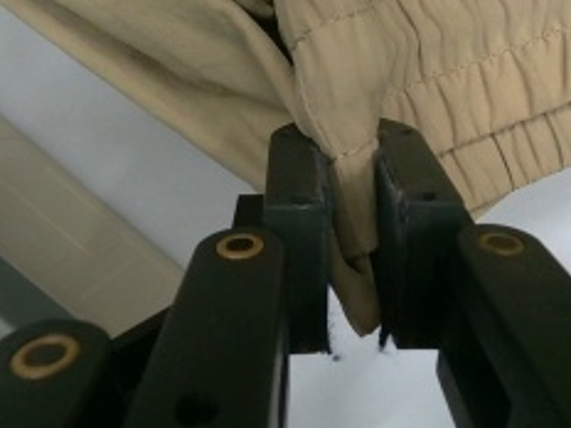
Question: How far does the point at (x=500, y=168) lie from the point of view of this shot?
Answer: approximately 13.8cm

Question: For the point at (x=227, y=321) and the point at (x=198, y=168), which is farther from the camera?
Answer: the point at (x=198, y=168)

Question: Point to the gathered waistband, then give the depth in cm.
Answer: (x=350, y=168), 10.3cm

